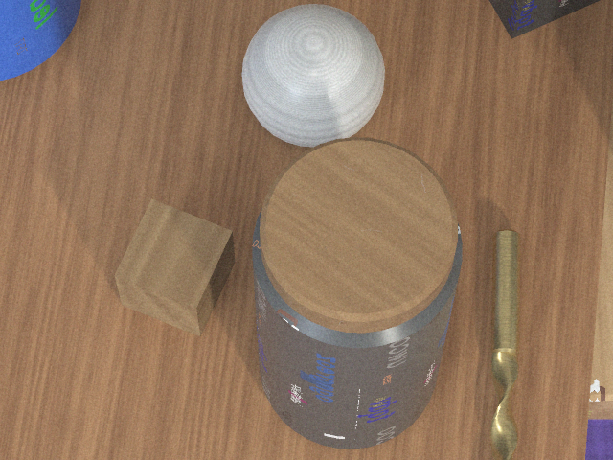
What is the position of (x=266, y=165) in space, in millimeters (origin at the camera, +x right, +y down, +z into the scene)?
(-16, -26, 805)

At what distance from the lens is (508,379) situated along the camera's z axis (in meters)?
0.76

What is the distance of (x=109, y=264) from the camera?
78.9 centimetres

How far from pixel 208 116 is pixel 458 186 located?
106 mm

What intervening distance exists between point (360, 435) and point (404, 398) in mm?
35

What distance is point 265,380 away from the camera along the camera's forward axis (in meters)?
0.74

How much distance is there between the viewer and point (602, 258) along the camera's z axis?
0.79m

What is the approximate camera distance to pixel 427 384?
2.381 feet

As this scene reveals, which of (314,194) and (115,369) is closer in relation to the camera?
(314,194)

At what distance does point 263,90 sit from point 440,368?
128 mm

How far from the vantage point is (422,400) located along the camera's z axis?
29.14 inches

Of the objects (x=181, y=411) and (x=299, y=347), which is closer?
(x=299, y=347)

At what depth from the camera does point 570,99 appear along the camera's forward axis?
816 millimetres

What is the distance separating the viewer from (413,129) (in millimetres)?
811

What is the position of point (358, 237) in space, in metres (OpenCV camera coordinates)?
(0.017, 0.002, 0.634)

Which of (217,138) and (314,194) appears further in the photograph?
(217,138)

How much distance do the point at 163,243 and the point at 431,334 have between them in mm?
137
